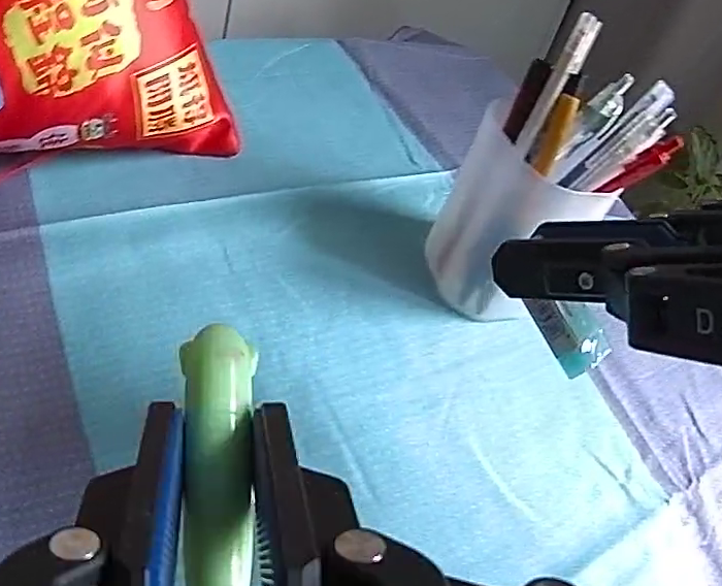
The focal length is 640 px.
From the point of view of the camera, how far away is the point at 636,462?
0.301 metres

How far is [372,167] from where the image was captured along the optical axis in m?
0.386

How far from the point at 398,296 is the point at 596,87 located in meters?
0.774

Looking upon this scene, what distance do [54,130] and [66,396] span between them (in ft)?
0.430

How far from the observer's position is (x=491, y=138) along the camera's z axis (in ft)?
0.928

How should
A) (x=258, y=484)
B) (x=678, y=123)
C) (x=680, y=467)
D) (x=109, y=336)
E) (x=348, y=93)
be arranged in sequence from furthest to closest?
(x=678, y=123) > (x=348, y=93) > (x=680, y=467) > (x=109, y=336) > (x=258, y=484)

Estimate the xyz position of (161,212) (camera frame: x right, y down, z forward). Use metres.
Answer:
(-0.100, -0.041, 0.305)

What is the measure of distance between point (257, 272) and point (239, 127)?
0.118 m

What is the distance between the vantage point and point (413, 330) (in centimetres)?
31.3

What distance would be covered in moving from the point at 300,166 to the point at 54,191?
143 mm

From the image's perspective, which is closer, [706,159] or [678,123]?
[706,159]

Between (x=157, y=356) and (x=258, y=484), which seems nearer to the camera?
(x=258, y=484)

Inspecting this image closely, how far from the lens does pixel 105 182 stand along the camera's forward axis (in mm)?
310

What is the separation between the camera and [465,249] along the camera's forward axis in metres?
0.315

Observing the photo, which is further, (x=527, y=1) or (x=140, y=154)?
(x=527, y=1)

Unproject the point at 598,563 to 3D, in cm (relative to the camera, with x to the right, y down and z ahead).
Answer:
(11.3, 12.1, 25.5)

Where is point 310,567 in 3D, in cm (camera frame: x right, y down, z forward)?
(-0.5, 3.6, 7.8)

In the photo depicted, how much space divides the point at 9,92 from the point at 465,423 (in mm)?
253

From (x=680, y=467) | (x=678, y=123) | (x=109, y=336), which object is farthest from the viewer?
(x=678, y=123)

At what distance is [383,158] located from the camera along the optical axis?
15.62 inches

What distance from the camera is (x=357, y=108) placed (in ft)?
1.402

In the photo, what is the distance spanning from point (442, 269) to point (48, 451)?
21.1cm

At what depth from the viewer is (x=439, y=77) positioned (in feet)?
1.635
